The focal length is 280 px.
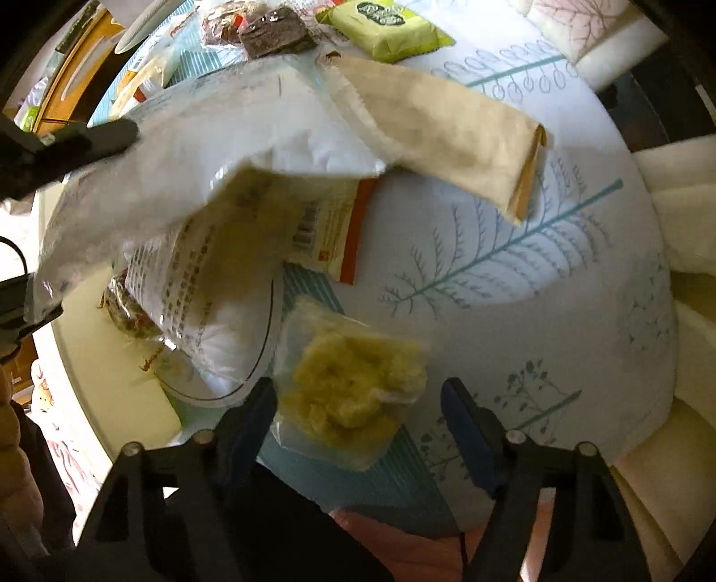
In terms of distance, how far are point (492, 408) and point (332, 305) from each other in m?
0.101

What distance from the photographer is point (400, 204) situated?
118 millimetres

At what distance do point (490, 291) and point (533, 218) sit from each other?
0.041m

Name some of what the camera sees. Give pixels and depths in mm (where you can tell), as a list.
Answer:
- tablecloth (515,314): 115 mm
- yellow puffed-snack packet (346,387)

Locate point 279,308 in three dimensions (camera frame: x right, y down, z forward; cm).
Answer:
(-4.2, 0.0, 14.1)

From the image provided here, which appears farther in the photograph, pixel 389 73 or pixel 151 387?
pixel 151 387

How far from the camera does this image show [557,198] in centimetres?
9.7

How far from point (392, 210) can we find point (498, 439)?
0.337 feet

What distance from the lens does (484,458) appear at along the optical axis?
0.223 ft

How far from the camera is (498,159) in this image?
100 millimetres

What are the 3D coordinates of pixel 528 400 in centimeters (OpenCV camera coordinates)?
(9.1, 5.0, 12.0)

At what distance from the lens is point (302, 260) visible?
0.131 metres

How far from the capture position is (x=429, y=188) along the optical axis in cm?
11.3

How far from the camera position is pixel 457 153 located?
10.4cm

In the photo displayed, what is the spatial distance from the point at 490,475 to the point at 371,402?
0.066m

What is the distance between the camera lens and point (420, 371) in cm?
12.5

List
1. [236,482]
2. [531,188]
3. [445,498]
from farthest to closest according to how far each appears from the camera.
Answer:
[445,498], [531,188], [236,482]

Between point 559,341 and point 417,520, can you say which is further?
point 417,520
